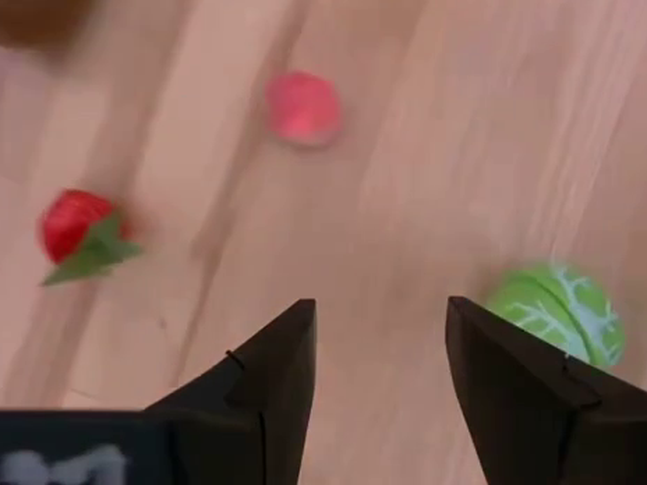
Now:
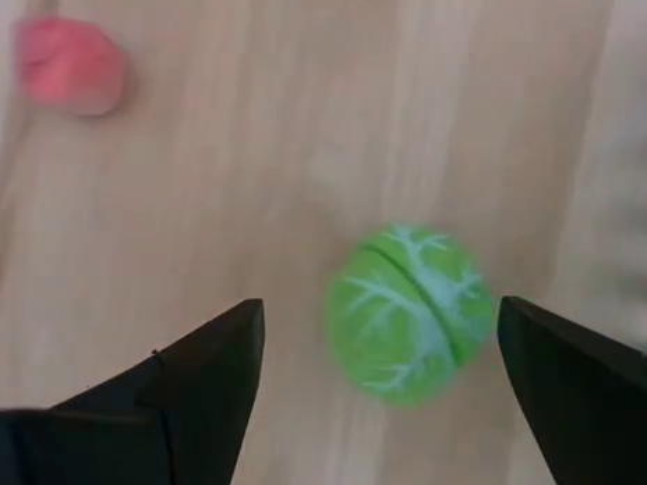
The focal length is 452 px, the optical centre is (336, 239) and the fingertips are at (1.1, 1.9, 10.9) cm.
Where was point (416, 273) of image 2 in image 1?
[571, 307]
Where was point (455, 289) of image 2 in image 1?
[599, 322]
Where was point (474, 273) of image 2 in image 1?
[613, 312]
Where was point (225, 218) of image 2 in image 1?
[398, 240]
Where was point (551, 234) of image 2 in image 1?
out of view
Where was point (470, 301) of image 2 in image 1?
[609, 334]
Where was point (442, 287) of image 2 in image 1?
[590, 320]
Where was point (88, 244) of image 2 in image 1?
[288, 247]
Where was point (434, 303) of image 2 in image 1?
[583, 331]
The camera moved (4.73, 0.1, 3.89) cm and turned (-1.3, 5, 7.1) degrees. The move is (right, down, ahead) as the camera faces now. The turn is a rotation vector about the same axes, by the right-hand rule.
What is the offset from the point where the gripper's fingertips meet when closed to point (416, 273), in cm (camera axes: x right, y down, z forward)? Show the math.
Match in image 1: (571, 307)
Lens distortion: small
With the camera's turn undone = (571, 307) rotated by (1.3, -5, -7.1) degrees = (528, 268)
Disparity in x = 528 - 416 = 112 px
Pixels from centre = 528 - 336 = 192 px
Depth = (focal length * move right - pixels from centre * move ahead) / disparity = (452 * 4.73 - 192 * 3.89) / 112 = (2137.96 - 746.88) / 112 = 1391.08 / 112 = 12.4 cm
Right of the camera = (x - centre x) * depth / focal length = (416 - 336) * 12.4 / 452 = 2.2 cm
Down from the camera = (y - centre y) * depth / focal length = (273 - 239) * 12.4 / 452 = 0.9 cm
From the fingertips = (right, down, depth) - fingertips = (2.2, 0.9, 12.4) - (1.1, 1.9, 10.9) = (1.1, -1.0, 1.5) cm
If I closed now, would that point be between the fingertips? no
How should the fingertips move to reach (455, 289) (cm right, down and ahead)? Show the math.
Match in image 1: (599, 322)
Lens distortion: small
With the camera's turn undone = (599, 322) rotated by (1.3, -5, -7.1) degrees = (555, 279)
Disparity in x = 555 - 455 = 100 px
Pixels from centre = 555 - 336 = 219 px
Depth = (focal length * move right - pixels from centre * move ahead) / disparity = (452 * 4.73 - 219 * 3.89) / 100 = (2137.96 - 851.91) / 100 = 1286.05 / 100 = 12.9 cm
Right of the camera = (x - centre x) * depth / focal length = (455 - 336) * 12.9 / 452 = 3.4 cm
Down from the camera = (y - centre y) * depth / focal length = (289 - 239) * 12.9 / 452 = 1.4 cm
From the fingertips = (right, down, depth) - fingertips = (3.4, 1.4, 12.9) - (1.1, 1.9, 10.9) = (2.3, -0.5, 2.0) cm
If I closed now, would that point be between the fingertips? no
